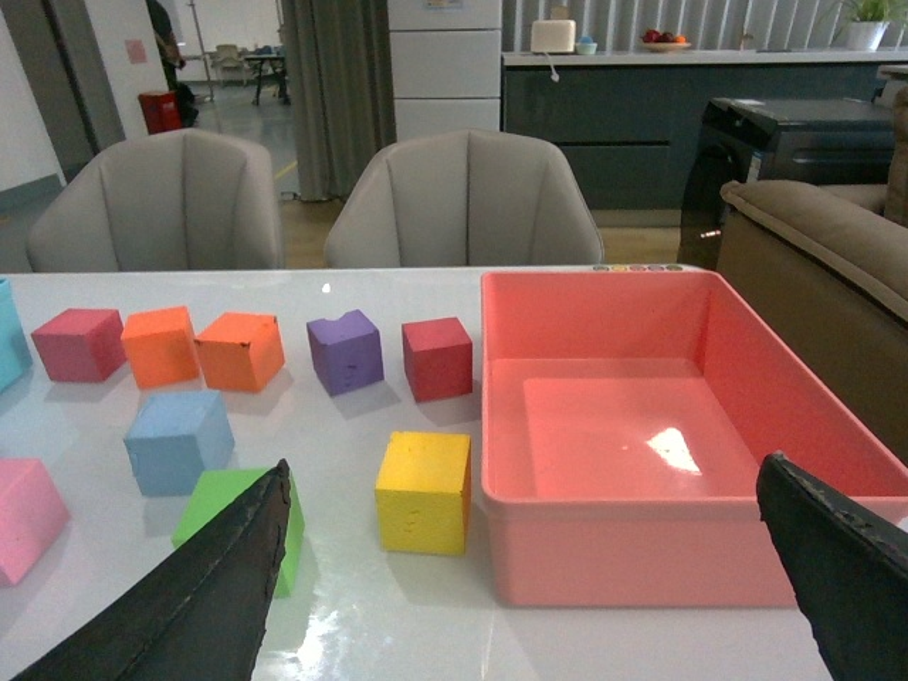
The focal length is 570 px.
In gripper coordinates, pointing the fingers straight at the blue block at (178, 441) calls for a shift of 0.223 meters left and 0.211 meters down.
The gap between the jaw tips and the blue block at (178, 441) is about 0.404 meters.
